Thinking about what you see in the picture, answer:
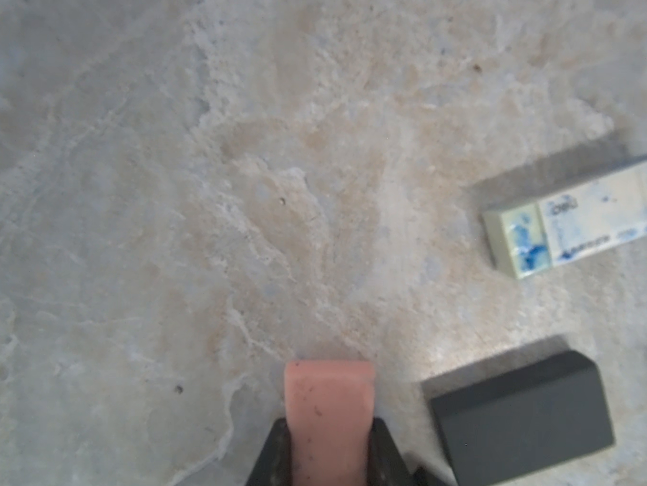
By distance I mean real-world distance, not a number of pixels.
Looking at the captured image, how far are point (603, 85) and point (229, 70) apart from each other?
0.322 feet

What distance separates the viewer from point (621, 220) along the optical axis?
0.076 m

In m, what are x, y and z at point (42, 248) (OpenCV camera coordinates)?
(-0.079, 0.002, 0.092)

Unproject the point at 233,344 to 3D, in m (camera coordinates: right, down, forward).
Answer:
(-0.026, 0.028, 0.094)

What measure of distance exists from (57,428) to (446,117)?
5.61 inches

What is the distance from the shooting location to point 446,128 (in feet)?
0.280

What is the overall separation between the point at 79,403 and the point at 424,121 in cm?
12.6

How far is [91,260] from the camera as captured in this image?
0.303ft

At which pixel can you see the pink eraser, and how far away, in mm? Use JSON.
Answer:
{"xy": [328, 403], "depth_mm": 85}

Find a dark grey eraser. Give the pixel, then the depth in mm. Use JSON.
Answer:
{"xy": [520, 425], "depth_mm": 85}

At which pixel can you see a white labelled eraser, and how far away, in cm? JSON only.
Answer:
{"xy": [582, 213], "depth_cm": 7.6}

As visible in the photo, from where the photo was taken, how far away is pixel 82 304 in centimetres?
9.4

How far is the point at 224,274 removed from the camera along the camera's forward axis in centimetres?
9.2

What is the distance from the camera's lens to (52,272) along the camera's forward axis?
93mm

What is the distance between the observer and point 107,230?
0.299 feet

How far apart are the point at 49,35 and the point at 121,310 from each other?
0.070 m

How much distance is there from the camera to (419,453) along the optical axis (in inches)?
3.81
